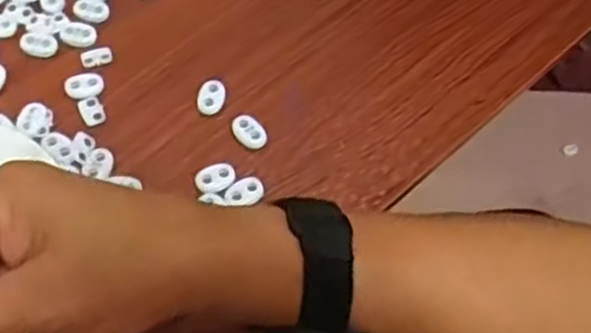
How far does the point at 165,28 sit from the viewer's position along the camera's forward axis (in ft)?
1.503

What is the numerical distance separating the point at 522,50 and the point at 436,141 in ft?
0.286

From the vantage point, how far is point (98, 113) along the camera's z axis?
425 mm

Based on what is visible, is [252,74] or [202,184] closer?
[202,184]

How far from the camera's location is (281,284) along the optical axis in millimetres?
285

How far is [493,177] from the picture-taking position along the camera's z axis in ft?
3.465

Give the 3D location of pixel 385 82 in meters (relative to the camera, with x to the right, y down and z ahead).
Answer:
(0.055, -0.051, 0.454)

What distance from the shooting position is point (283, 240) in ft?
0.944

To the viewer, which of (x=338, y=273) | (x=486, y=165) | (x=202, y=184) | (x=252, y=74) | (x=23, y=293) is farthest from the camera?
(x=486, y=165)

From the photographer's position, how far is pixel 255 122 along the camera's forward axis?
427mm

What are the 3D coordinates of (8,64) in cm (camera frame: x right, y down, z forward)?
(-17.1, -6.0, 43.2)

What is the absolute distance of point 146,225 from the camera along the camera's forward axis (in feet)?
0.889

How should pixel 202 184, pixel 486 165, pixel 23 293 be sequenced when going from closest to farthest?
pixel 23 293
pixel 202 184
pixel 486 165

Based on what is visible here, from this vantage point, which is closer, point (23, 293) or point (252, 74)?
point (23, 293)

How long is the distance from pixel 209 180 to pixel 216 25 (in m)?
0.112

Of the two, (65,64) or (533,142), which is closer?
(65,64)

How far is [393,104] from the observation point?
44.8 cm

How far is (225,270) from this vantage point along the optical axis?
27.5 centimetres

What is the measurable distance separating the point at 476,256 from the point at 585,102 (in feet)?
2.795

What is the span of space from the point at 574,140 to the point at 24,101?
2.796 feet

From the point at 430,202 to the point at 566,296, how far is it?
2.514 ft

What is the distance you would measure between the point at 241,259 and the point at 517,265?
0.116 m

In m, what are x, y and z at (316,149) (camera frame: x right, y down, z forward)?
(0.012, -0.010, 0.432)
